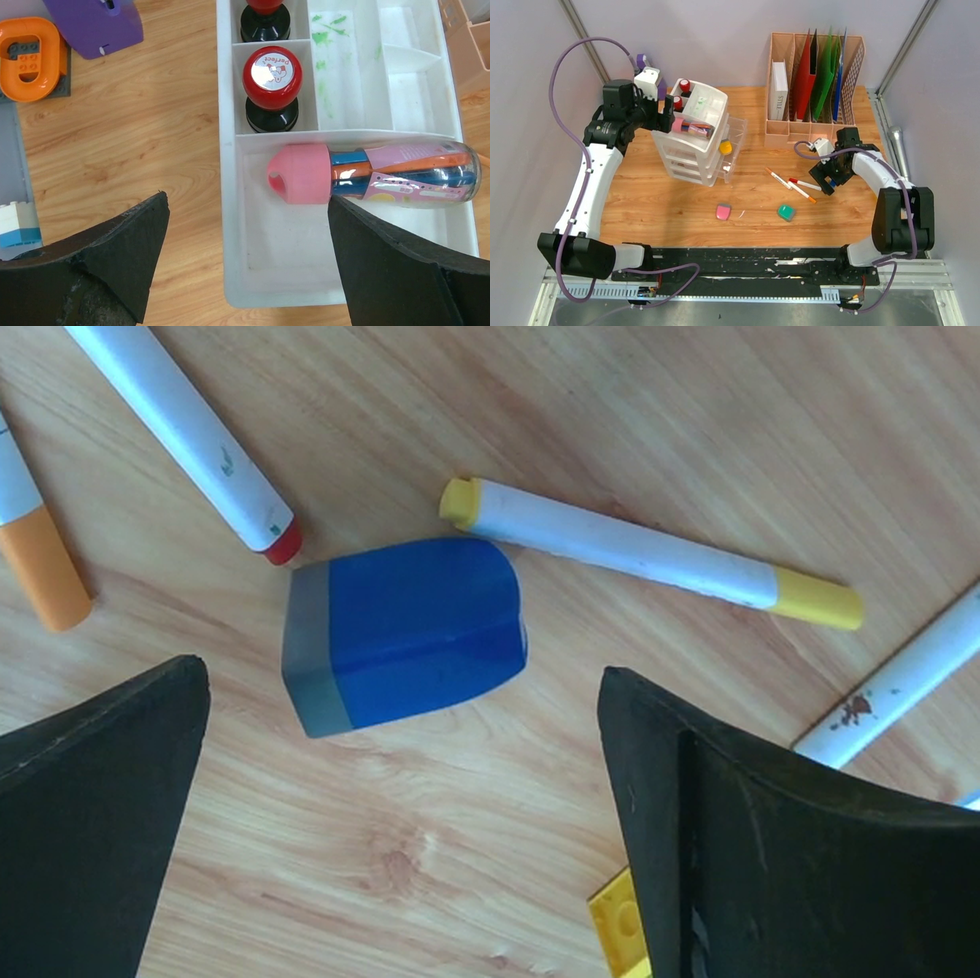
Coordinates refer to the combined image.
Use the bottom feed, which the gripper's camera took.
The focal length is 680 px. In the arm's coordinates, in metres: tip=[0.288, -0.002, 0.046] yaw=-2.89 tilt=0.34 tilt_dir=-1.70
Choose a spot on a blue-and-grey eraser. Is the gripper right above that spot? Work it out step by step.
Blue-and-grey eraser: pixel (403, 634)
Spot straight below the gripper: (399, 677)
Error right in the image ≈ 0.000 m
Error up in the image ≈ 0.013 m
Image right, in the arm's axes = (cos(yaw), sin(yaw)) = (cos(-2.89), sin(-2.89)) = (-0.969, -0.249)
Image up, in the arm's axes = (-sin(yaw), cos(yaw)) = (0.249, -0.969)
Move = error right × image right + error up × image up = 0.000 × (-0.969, -0.249) + 0.013 × (0.249, -0.969) = (0.003, -0.013) m
Goal = tip + move = (0.288, -0.002) + (0.003, -0.013) = (0.291, -0.015) m
Distance to move = √(0.003² + (-0.013)²) = 0.013 m
Lined up (within 0.02 m)? 0.013 < 0.02, so yes
